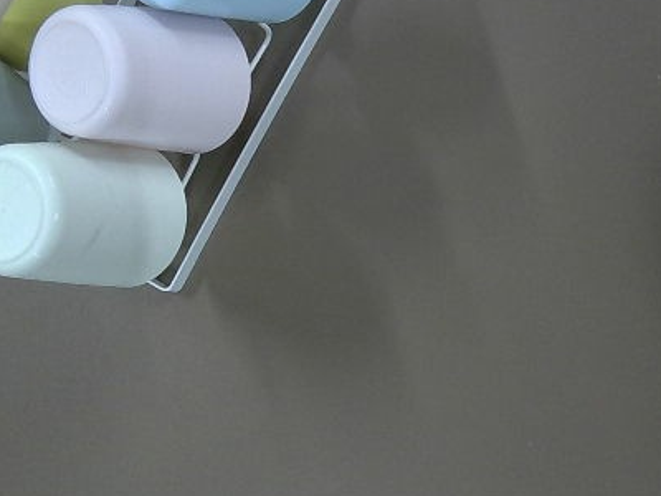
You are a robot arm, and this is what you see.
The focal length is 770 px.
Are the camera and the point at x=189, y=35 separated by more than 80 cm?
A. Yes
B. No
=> B.
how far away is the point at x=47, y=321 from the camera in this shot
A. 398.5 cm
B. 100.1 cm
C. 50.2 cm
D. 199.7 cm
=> C.
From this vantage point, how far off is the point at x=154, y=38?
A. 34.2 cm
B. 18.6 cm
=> A.
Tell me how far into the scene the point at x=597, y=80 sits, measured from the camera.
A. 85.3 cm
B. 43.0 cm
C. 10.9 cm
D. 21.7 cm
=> B.
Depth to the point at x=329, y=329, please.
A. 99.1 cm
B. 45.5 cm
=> B.
